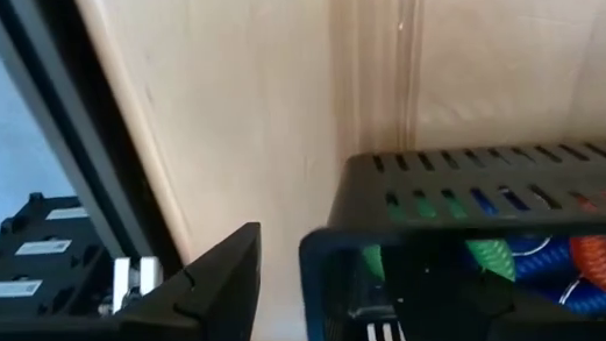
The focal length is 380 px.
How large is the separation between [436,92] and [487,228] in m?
0.054

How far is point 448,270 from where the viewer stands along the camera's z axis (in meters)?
0.076

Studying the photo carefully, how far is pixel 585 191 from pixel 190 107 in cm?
11.1

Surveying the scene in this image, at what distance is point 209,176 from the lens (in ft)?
0.450

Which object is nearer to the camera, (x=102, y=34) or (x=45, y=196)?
(x=102, y=34)

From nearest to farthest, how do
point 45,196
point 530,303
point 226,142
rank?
1. point 530,303
2. point 226,142
3. point 45,196

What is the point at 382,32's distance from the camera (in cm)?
10.7

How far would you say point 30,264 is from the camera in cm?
28.8

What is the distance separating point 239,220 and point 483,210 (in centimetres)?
9.2

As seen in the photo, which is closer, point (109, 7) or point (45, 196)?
point (109, 7)

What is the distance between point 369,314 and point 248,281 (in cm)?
10.4

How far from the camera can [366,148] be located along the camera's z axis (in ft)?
0.422

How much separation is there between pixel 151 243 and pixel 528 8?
0.495ft

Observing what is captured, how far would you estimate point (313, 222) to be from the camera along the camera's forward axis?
148 mm

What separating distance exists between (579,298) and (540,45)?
102 mm

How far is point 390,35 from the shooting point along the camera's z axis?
10.8cm

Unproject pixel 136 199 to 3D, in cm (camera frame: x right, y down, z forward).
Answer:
(-6.3, 1.1, 14.1)

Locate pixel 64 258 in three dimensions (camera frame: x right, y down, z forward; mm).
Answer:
(-189, 70, 290)

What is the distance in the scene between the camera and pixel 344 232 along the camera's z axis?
78 millimetres

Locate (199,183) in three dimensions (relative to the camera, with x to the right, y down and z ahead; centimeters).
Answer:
(-3.9, 0.5, 13.9)

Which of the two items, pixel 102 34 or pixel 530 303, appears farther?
pixel 102 34

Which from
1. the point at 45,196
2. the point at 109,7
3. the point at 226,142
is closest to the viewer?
the point at 109,7

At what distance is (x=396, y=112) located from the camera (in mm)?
121
